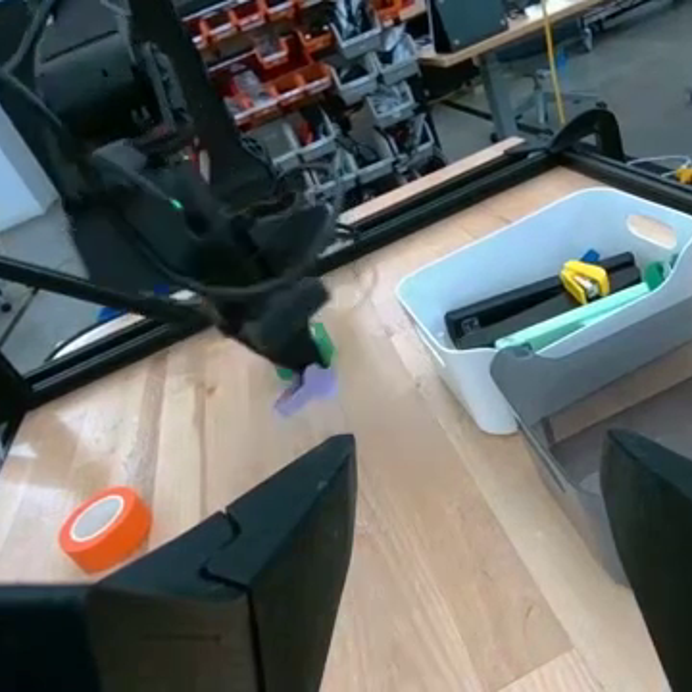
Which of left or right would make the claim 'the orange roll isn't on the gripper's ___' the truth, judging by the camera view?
Right.
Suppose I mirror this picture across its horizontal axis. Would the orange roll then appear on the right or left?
Left.
